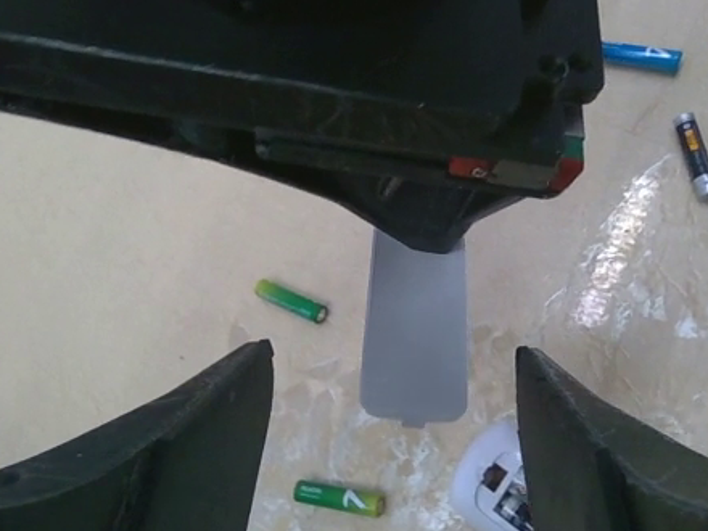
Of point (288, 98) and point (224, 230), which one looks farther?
point (224, 230)

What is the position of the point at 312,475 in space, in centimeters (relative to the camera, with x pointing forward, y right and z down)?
(30.5, -1.9, 10.1)

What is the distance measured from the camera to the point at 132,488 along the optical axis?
0.084 meters

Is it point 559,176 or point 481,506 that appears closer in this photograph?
point 559,176

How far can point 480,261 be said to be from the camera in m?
0.303

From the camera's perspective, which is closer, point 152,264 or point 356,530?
point 356,530

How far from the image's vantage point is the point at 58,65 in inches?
3.01

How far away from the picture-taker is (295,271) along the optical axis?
347 mm

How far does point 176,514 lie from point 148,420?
0.015m

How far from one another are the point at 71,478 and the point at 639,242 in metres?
0.255

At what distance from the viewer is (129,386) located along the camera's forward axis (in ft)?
1.216

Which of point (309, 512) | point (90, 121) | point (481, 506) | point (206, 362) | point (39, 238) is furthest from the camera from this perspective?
point (39, 238)

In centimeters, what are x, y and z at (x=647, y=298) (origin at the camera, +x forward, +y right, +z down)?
(26.3, 12.9, 1.5)

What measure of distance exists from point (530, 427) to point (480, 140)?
0.071m

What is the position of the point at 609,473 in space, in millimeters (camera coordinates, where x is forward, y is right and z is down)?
(77, 32, 27)

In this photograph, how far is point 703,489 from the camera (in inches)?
2.67

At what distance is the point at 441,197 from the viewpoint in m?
0.149

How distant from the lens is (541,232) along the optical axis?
0.964ft

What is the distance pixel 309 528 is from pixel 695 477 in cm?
25.3

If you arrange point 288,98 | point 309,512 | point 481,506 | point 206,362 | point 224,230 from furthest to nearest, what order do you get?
point 224,230, point 206,362, point 309,512, point 481,506, point 288,98

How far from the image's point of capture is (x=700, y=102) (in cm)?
27.9

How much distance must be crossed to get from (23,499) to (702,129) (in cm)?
29.8

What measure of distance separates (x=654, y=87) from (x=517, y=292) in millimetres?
122
